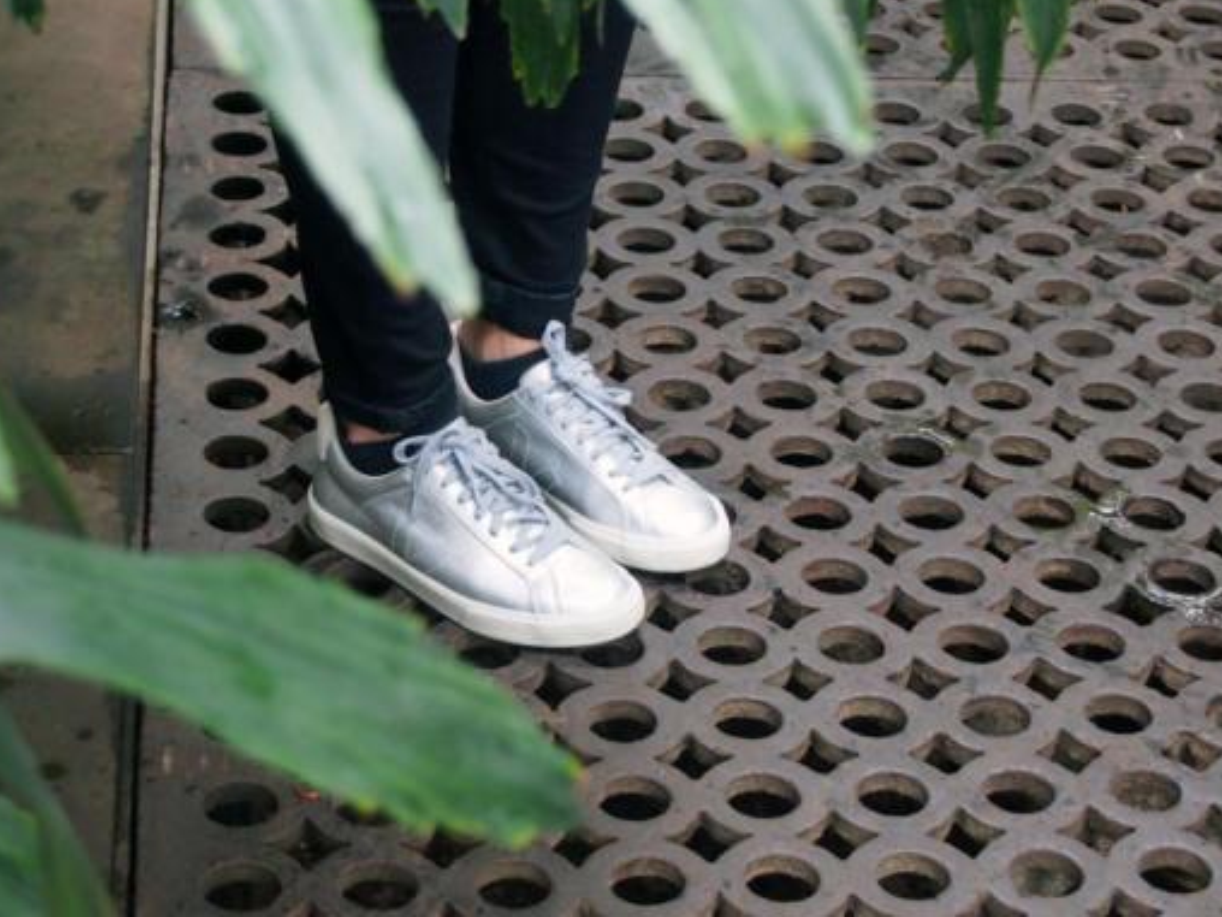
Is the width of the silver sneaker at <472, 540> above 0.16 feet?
yes
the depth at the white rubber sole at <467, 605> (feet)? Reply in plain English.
That's 7.0 feet.
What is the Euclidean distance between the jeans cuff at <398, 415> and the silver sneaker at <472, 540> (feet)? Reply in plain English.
approx 0.3 feet
